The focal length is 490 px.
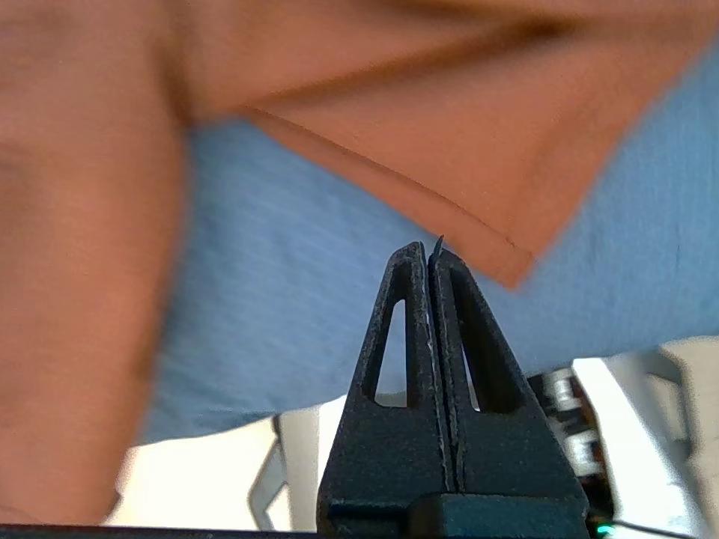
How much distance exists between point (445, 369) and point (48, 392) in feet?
0.602

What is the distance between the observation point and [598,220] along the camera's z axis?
0.233 meters

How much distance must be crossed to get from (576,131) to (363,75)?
0.102m

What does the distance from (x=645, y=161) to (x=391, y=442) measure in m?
0.218

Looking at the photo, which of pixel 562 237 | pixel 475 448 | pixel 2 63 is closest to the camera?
pixel 475 448

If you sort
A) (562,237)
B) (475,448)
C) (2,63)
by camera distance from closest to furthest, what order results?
1. (475,448)
2. (2,63)
3. (562,237)

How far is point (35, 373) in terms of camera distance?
198mm

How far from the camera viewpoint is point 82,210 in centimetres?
18.4

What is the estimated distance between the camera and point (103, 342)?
0.657 feet

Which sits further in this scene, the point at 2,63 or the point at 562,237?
the point at 562,237

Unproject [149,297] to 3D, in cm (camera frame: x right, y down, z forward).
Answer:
(-8.6, 1.2, 20.4)

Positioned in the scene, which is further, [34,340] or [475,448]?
[34,340]

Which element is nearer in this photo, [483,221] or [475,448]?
[475,448]

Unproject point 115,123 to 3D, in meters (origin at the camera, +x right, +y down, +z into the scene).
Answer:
(-0.087, -0.052, 0.178)

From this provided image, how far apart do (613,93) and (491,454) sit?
8.01 inches

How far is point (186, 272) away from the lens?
211mm

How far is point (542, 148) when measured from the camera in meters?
0.218

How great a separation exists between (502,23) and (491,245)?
0.096 meters

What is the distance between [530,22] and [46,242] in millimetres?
213

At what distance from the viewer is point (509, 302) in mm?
245

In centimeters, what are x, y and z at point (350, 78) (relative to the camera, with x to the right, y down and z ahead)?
(-0.3, -7.4, 19.1)

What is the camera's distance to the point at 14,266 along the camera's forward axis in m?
0.189

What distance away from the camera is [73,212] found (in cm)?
18.3
